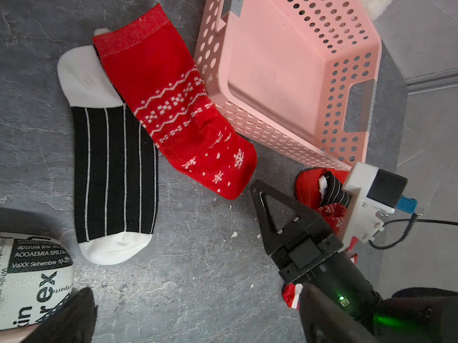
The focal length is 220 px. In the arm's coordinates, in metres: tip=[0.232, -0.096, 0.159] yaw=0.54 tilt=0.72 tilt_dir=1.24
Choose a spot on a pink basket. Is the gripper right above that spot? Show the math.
Pink basket: pixel (286, 47)
Spot straight below the gripper: (119, 231)
Offset right in the image: about 0.256 m
Offset up in the image: about 0.233 m
Image right, in the arm's axes = (cos(yaw), sin(yaw)) = (cos(0.54), sin(0.54)) = (0.858, 0.514)
Image up, in the arm's axes = (-sin(yaw), cos(yaw)) = (-0.514, 0.858)
Move = offset right * image right + offset up * image up = 0.256 * (0.858, 0.514) + 0.233 * (-0.514, 0.858) = (0.100, 0.331) m
Target = tip + move = (0.232, -0.096) + (0.100, 0.331) = (0.332, 0.235) m
Distance to move = sqrt(0.100^2 + 0.331^2) = 0.346 m
Lined up (within 0.02 m)? 0.346 >= 0.02, so no
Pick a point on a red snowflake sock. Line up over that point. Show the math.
Red snowflake sock: pixel (149, 66)
Spot straight below the gripper: (119, 231)
Offset right in the image: about 0.027 m
Offset up in the image: about 0.145 m
Image right, in the arm's axes = (cos(yaw), sin(yaw)) = (cos(0.54), sin(0.54)) = (0.858, 0.514)
Image up, in the arm's axes = (-sin(yaw), cos(yaw)) = (-0.514, 0.858)
Move = offset right * image right + offset up * image up = 0.027 * (0.858, 0.514) + 0.145 * (-0.514, 0.858) = (-0.051, 0.138) m
Target = tip + move = (0.232, -0.096) + (-0.051, 0.138) = (0.181, 0.042) m
Distance to move = sqrt((-0.051)^2 + 0.138^2) = 0.147 m
Lined up already (within 0.02 m)? 0.147 >= 0.02, so no
